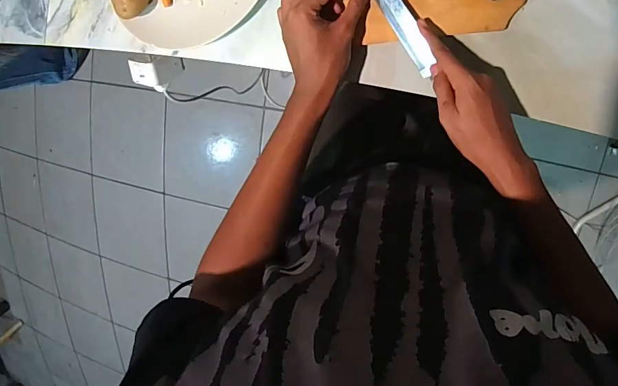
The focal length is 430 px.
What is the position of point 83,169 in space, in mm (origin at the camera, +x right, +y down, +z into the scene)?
(-1058, -92, 1780)

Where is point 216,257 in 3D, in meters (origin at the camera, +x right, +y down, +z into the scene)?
(-0.098, 0.067, 0.437)

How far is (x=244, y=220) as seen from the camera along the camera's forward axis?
0.434 metres

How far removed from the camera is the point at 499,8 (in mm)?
406

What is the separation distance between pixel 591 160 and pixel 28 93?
2.435 meters

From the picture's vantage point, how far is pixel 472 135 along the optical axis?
0.383m

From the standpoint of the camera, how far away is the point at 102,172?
1.770 metres

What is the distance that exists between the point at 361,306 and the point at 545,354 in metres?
0.116

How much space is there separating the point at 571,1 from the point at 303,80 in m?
0.326

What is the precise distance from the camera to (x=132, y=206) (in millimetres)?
1783

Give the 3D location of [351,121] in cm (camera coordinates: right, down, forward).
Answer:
(6.5, -11.1, 65.8)

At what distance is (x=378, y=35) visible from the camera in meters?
0.448

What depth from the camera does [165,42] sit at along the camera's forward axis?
51.1 cm

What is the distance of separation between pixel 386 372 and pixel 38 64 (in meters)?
1.764

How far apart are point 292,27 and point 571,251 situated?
368 millimetres

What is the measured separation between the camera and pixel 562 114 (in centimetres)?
43.4

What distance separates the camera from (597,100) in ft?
1.373

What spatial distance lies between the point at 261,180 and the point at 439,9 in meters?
0.266
